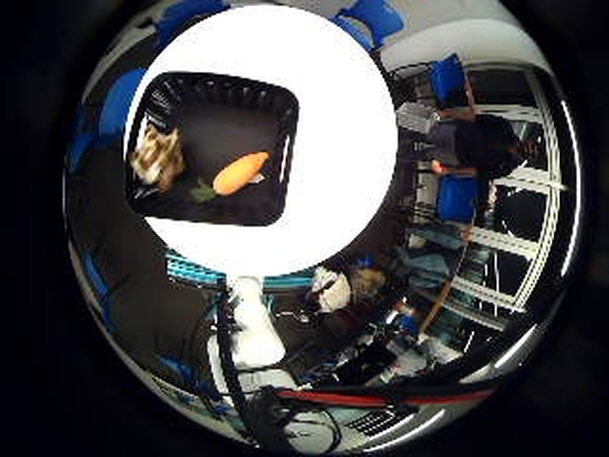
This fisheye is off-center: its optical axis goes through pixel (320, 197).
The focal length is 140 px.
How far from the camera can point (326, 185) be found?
48.9 centimetres

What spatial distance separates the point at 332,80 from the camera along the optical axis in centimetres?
44.7

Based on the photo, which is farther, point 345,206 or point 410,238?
point 410,238

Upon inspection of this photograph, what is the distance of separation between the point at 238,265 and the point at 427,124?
1494mm

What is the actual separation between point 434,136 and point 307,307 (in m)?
1.944

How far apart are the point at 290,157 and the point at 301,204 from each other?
20.0cm

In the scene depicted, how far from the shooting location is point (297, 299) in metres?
1.286

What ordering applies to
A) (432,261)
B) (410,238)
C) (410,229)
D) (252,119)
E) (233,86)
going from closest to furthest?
(233,86), (252,119), (432,261), (410,229), (410,238)

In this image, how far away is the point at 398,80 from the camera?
5.695 feet

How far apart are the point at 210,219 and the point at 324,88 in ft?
1.713

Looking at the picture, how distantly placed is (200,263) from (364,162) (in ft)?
2.230

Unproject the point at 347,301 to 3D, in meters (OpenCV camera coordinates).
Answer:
(0.249, 1.130, 1.253)

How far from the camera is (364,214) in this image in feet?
1.956

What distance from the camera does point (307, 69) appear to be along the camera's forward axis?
39.4 cm

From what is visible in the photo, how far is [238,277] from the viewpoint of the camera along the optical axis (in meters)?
0.372

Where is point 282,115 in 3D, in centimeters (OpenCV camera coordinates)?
(-10.9, -20.9, 34.4)

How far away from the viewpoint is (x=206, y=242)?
0.319 m

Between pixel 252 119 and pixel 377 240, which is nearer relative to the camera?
pixel 252 119

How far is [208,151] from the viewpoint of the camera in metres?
0.298

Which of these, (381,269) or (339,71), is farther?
(381,269)

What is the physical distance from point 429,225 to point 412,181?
1.095 m

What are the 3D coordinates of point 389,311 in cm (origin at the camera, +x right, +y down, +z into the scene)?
(48.0, 86.0, 78.7)

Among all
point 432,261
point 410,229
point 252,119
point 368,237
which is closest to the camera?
point 252,119
